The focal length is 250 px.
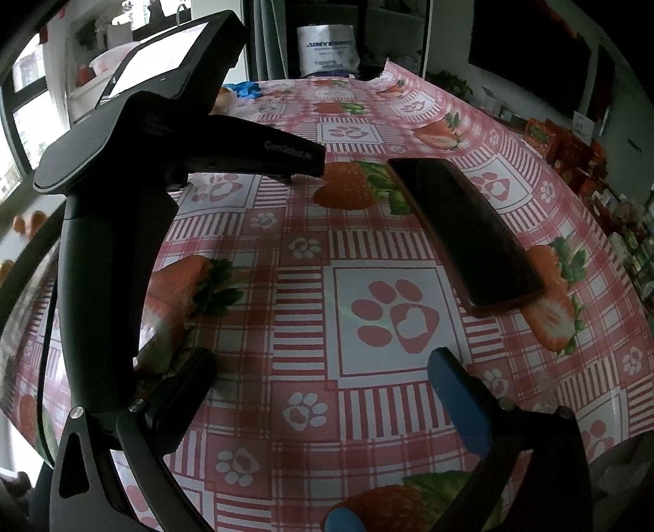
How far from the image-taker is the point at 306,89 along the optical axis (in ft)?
1.434

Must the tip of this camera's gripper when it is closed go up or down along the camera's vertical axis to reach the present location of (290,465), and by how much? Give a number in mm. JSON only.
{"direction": "down", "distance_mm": 41}

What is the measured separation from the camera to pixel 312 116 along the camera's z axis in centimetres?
30.5

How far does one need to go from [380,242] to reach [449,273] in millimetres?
48

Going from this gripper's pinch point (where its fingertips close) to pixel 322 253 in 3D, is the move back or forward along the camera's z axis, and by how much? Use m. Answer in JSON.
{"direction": "forward", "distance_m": 0.023}

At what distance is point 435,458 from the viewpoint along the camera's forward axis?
82mm

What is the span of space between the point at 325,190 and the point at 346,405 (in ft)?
0.511

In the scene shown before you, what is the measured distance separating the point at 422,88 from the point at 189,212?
1.369 ft

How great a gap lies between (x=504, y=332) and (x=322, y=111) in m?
0.372

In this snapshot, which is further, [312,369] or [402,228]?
[402,228]

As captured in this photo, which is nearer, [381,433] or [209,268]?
[381,433]

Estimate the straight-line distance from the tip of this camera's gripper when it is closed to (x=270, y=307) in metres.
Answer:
0.035

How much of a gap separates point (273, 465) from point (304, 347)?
0.191 feet

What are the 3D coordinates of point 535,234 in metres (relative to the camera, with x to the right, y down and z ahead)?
(0.174, -0.037, 0.146)

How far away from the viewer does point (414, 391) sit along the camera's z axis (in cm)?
10.2

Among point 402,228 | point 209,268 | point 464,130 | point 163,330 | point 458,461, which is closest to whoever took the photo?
point 458,461

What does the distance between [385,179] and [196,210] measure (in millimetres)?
162

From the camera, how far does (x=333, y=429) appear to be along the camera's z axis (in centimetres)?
9.4

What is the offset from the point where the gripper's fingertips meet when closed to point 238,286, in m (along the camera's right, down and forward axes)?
(-0.048, -0.033, 0.008)

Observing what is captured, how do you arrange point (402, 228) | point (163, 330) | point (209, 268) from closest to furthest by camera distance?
point (163, 330), point (209, 268), point (402, 228)

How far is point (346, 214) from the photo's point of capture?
173 mm

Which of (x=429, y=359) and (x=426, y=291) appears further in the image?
(x=426, y=291)

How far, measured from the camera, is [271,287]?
0.452 feet

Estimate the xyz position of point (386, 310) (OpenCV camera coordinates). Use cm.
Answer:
(3.5, 1.6, 12.9)

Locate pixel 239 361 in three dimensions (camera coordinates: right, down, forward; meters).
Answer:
(-0.039, 0.039, 0.112)

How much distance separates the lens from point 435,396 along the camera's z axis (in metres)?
0.100

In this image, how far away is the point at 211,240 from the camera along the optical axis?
16.0cm
